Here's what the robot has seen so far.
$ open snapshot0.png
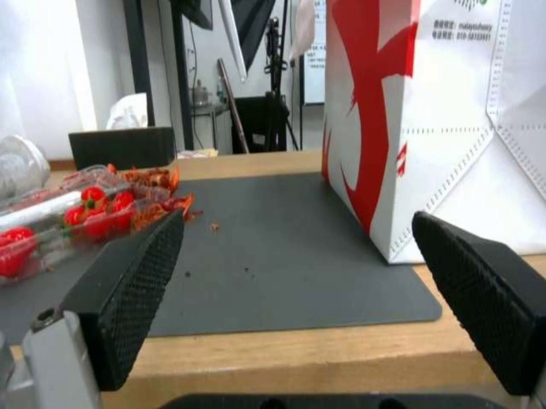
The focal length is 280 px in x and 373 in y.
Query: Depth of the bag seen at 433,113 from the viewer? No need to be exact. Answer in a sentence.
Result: The distance between the lens and the bag seen at 433,113 is 9 inches.
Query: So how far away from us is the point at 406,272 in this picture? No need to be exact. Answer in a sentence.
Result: Looking through the camera, the point at 406,272 is about 10 inches away.
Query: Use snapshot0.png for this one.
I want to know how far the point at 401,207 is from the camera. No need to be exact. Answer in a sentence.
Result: Along the camera's viewing axis, the point at 401,207 is 10 inches out.
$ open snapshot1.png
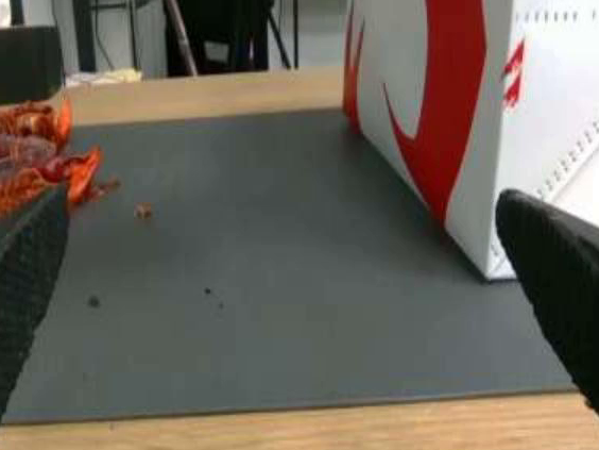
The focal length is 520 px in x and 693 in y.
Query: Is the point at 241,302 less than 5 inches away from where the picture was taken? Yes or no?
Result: no
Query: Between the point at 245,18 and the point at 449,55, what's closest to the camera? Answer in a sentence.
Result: Weighing the point at 245,18 against the point at 449,55 for camera distance, the nearer is the point at 449,55.
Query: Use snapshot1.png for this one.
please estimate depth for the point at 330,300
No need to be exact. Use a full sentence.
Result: The distance from the camera to the point at 330,300 comes out to 11 inches.
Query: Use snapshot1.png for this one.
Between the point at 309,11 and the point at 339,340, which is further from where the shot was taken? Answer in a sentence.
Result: From the camera's viewpoint, the farther of the point at 339,340 and the point at 309,11 is the point at 309,11.
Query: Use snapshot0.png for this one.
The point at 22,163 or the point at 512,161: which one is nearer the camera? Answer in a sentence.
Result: Of the point at 22,163 and the point at 512,161, nearest the camera position is the point at 512,161.
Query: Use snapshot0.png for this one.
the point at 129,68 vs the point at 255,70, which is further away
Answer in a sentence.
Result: Comparing the point at 255,70 and the point at 129,68, the more distant object is the point at 255,70.
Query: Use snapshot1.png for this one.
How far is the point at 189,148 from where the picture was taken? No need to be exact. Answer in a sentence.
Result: Looking through the camera, the point at 189,148 is about 19 inches away.
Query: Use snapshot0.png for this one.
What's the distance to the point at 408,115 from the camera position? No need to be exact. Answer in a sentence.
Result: From the look of it, the point at 408,115 is 9 inches from the camera.
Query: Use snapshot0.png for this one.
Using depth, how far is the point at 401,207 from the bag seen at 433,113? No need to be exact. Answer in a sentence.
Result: The distance separating the point at 401,207 and the bag seen at 433,113 is roughly 3 inches.
